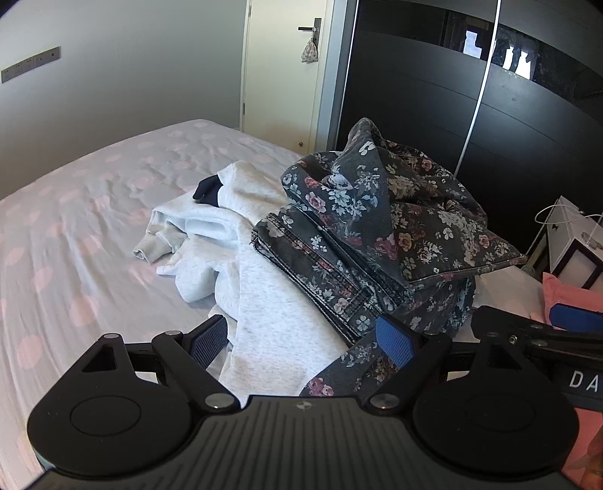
Query: Depth estimate for the surface at (445,51), please. No need to be exact. Say it as you would aloud.
Result: One hundred four centimetres.
Query: Tell me how far into the scene the light grey sweatshirt @ (260,298) sits, measured from the camera. No need to be exact. Say it as you would aloud.
Result: Thirty-one centimetres.
Query: How far does the camera sit from the bed sheet @ (75,234)? No need to be exact. Say it as you would aloud.
Result: Fifty-one centimetres.
Query: How far is the surface at (265,36) from where the picture was taken? No need to be exact. Say it as you would aloud.
Result: One hundred sixty-five centimetres.
Query: The surface at (179,55) is how far from the camera? No need to be exact. Say it as you would aloud.
Result: One hundred forty-eight centimetres.
Query: what is distance of the surface at (176,349) to the camera
No need to be exact. Say it as you would aloud.
Result: Eight centimetres.
Query: From the camera's point of view, which is nearer: the surface at (474,113) or the surface at (407,373)?
Result: The surface at (407,373).
